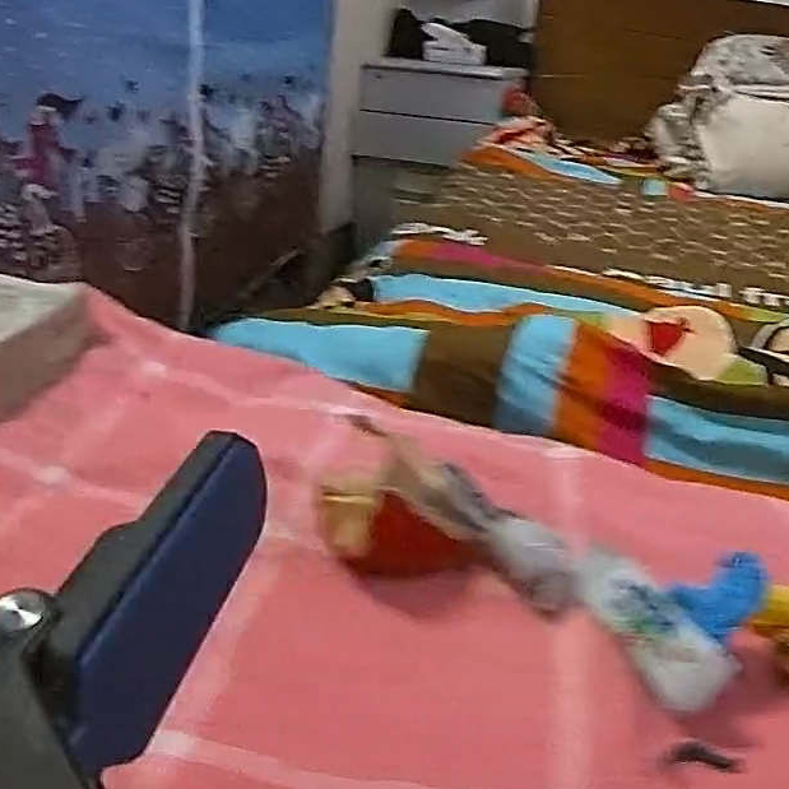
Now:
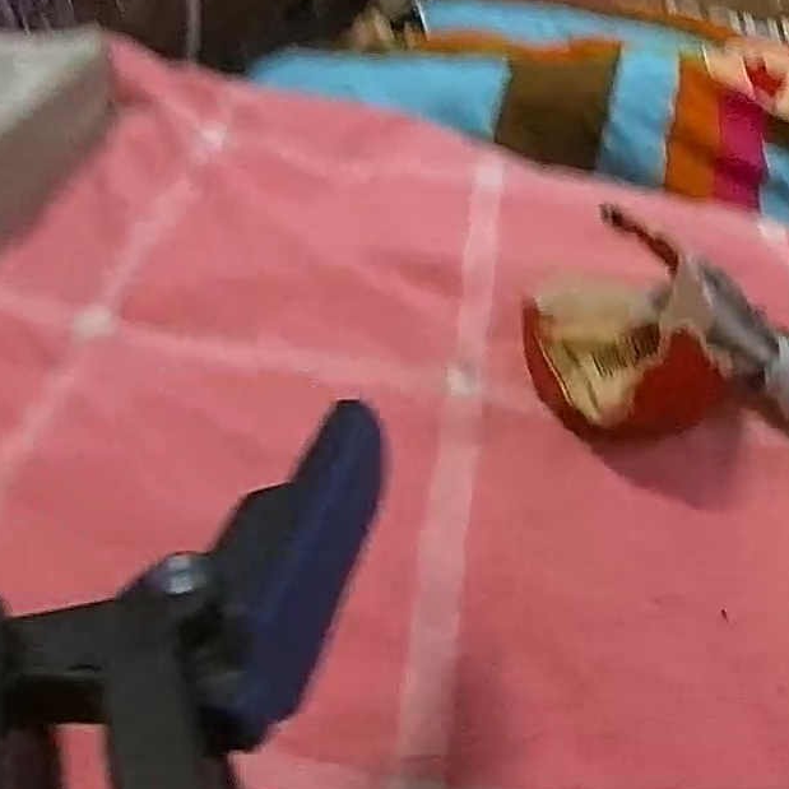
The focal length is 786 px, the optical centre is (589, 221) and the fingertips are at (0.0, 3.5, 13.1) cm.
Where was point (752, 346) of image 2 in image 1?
[474, 519]
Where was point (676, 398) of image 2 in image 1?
[409, 547]
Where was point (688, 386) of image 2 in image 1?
[414, 538]
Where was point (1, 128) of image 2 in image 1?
[5, 337]
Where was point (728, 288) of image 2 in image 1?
[465, 481]
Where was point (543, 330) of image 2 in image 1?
[329, 500]
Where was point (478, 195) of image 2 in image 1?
[330, 421]
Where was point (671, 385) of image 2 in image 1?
[397, 535]
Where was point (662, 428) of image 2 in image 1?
[413, 571]
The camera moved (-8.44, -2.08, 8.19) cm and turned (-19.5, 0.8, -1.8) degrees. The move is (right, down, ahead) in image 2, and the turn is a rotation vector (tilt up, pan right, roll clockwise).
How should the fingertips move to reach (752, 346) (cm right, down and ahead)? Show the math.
Same point in image 1: (474, 519)
Lens distortion: significant, but it mostly cancels in the depth
Without the rotation = (474, 519) rotated by (19.5, -0.8, 1.8) degrees = (466, 235)
Disparity in x = 466 - 752 = -286 px
Pixels from centre = 466 - 589 = -123 px
Depth = (focal length * move right - pixels from centre * move ahead) / disparity = (786 * (-8.44) - (-123) * 8.19) / (-286) = (-6633.84 - (-1007.37)) / (-286) = -5626.47 / (-286) = 19.7 cm
Right of the camera = (x - centre x) * depth / focal length = (752 - 589) * 19.7 / 786 = 4.1 cm
Down from the camera = (y - centre y) * depth / focal length = (346 - 221) * 19.7 / 786 = 3.1 cm
From the fingertips = (right, down, depth) - fingertips = (4.1, 3.1, 19.7) - (0.0, 3.5, 13.1) = (4.1, -0.4, 6.6) cm
Would closing now pinch that exact spot? no
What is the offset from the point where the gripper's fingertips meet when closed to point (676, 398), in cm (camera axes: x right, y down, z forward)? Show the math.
Same point in image 1: (409, 547)
Lens distortion: too large to triangulate
Depth by eye: about 17.3 cm
Right of the camera = (x - centre x) * depth / focal length = (676 - 589) * 17.3 / 786 = 1.9 cm
Down from the camera = (y - centre y) * depth / focal length = (398 - 221) * 17.3 / 786 = 3.9 cm
From the fingertips = (right, down, depth) - fingertips = (1.9, 3.9, 17.3) - (0.0, 3.5, 13.1) = (1.9, 0.4, 4.2) cm
Would closing now pinch that exact spot? no
